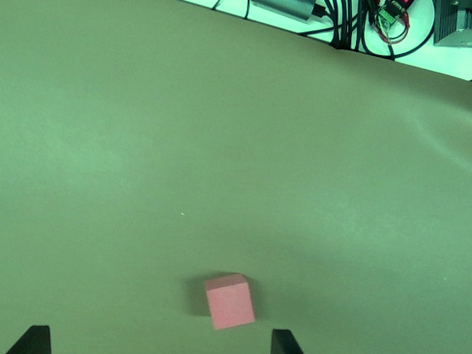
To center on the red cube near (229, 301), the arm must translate right.
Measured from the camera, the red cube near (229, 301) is 21 inches away.
